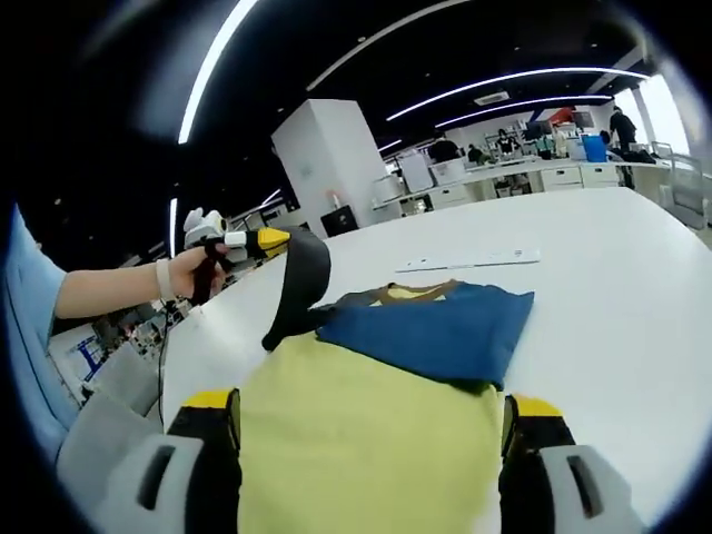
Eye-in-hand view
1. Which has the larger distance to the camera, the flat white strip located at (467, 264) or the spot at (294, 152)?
the spot at (294, 152)
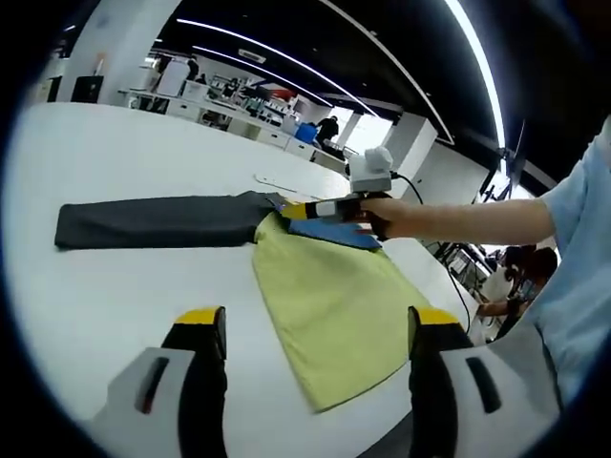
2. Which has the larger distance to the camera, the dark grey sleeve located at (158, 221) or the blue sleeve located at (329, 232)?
the blue sleeve
